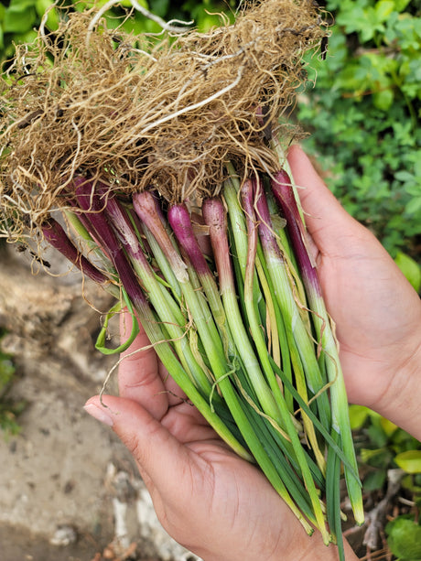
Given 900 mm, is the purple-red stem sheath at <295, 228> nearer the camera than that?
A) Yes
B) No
A
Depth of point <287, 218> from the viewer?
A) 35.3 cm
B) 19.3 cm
A
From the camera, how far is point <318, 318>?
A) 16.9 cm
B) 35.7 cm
B
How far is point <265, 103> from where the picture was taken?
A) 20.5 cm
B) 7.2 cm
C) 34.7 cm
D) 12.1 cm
C
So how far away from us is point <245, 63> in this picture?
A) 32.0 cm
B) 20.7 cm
A
